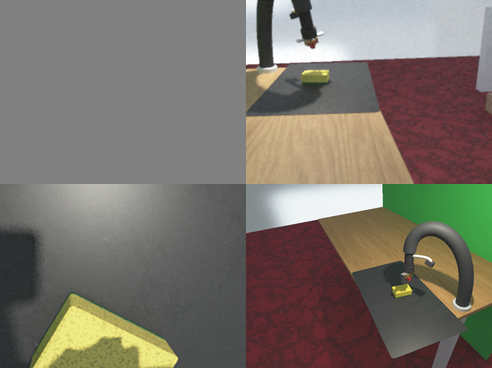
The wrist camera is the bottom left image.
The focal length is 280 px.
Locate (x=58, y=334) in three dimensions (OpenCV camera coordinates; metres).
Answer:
(-0.047, 0.043, 0.212)

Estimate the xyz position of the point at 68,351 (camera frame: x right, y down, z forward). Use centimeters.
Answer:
(-4.0, 5.6, 21.7)

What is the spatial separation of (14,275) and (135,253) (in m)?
0.10

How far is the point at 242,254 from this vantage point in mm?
268

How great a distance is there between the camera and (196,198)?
9.71 inches

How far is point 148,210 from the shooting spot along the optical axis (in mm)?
242

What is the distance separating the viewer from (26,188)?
22.1 cm

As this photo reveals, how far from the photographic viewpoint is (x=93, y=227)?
0.24 meters

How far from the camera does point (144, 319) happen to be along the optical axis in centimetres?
26.6

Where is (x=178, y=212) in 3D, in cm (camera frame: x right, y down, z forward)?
(4.9, -5.7, 24.7)

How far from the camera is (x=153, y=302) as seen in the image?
0.26 metres

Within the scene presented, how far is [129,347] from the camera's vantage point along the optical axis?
0.740 ft

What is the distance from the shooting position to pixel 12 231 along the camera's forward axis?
0.743ft
